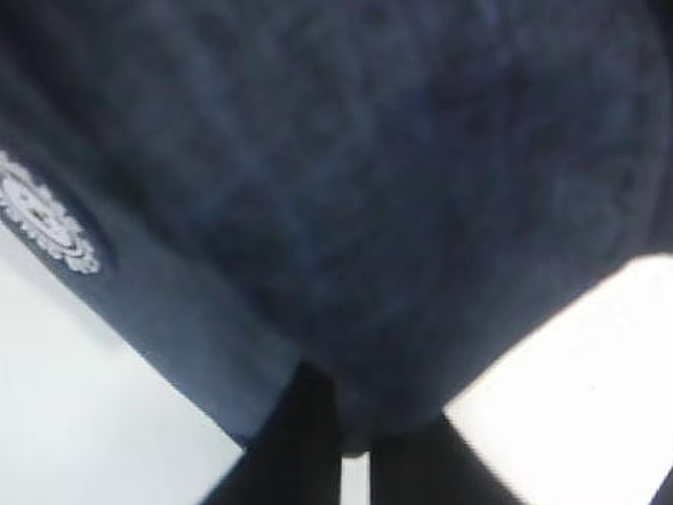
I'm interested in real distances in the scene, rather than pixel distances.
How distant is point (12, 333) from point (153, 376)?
44 mm

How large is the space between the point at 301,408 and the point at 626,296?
0.675ft

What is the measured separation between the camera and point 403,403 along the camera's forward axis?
9.8cm

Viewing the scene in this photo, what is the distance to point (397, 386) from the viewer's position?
101mm

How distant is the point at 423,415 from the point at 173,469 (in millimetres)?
164

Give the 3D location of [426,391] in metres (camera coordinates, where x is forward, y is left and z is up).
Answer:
(0.105, -0.012, -0.019)

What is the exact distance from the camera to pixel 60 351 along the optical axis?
0.234 m

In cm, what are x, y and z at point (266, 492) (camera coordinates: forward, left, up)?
(8.0, 0.7, -2.5)

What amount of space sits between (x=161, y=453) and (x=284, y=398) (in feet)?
0.507

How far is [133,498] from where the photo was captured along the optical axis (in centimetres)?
23.9

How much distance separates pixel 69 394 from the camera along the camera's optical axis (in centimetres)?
23.5

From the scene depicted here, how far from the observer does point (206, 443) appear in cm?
24.3

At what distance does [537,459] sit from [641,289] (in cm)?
7.2

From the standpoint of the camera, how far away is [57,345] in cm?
23.4

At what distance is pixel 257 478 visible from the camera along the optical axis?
3.27 inches

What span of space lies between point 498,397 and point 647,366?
5.8 centimetres

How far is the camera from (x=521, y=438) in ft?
0.868

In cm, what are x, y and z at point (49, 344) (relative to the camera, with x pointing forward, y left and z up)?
(23.4, 8.8, -2.8)
